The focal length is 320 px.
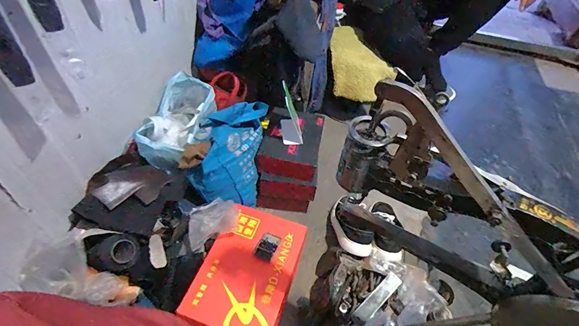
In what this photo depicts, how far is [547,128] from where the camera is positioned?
1326 millimetres

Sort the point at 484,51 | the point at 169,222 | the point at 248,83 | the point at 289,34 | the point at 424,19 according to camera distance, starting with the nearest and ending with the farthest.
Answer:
the point at 169,222 < the point at 289,34 < the point at 248,83 < the point at 424,19 < the point at 484,51

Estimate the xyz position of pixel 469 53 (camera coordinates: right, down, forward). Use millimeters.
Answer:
(950, -576, 1684)

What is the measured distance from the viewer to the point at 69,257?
0.648 metres

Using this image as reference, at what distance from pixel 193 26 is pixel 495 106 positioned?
1.255 meters

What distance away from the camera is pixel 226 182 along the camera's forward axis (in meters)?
0.812

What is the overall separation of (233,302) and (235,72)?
0.645 meters

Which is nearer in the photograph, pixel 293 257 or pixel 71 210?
pixel 71 210

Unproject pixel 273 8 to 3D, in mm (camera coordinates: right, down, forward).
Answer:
(-40, -389, 807)

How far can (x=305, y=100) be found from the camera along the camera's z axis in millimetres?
1107

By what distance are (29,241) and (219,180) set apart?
38.9 centimetres

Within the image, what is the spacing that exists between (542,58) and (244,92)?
63.47 inches

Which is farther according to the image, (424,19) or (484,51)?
(484,51)

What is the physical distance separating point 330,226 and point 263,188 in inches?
8.75

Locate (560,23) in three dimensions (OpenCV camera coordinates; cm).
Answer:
(139.8, -72.0, 164.7)

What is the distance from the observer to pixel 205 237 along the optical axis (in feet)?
2.461

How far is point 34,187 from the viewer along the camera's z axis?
2.000 feet

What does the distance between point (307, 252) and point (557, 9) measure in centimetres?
188.4

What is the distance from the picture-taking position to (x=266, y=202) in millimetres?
928

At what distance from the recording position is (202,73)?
967 mm

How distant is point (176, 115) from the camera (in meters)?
0.892

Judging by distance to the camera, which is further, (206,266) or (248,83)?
(248,83)

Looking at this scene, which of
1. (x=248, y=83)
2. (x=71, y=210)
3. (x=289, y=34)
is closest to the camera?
(x=71, y=210)
